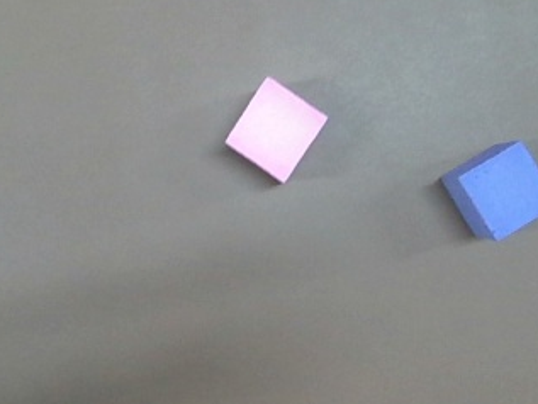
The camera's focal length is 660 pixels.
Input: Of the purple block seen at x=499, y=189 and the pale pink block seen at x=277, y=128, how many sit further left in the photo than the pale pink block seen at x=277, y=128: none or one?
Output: none
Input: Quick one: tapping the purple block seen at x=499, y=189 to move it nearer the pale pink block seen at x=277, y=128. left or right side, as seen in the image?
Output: right
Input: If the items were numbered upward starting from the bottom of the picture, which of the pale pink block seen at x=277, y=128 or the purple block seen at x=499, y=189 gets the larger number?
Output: the pale pink block
